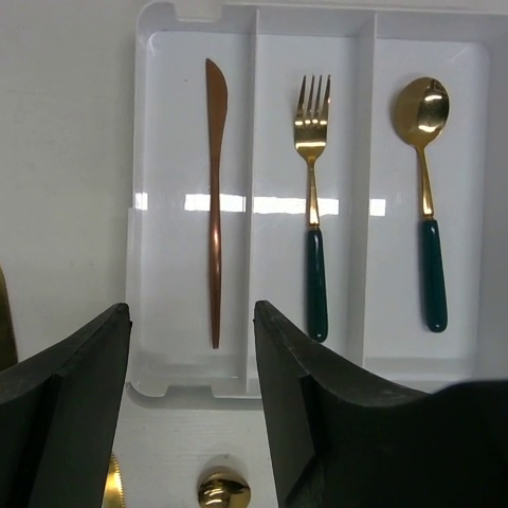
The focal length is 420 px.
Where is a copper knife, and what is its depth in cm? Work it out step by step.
Position in the image: (215, 201)
Edge pixels: (216, 64), (220, 326)
Size in pixels = √((220 - 216)² + (326 - 64)²) = 262 px
True size ≈ 19.4 cm
Depth = focal length · true size / size in pixels = 420 · 19.4 / 262 = 31.1 cm
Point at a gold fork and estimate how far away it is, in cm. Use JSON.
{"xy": [315, 212], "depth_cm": 31.0}
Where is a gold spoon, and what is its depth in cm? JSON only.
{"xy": [427, 201], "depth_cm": 31.2}
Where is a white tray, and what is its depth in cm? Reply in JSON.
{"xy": [183, 383], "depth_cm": 31.0}
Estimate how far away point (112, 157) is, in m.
0.312
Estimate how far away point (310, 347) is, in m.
0.099
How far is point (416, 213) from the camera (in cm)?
31.5
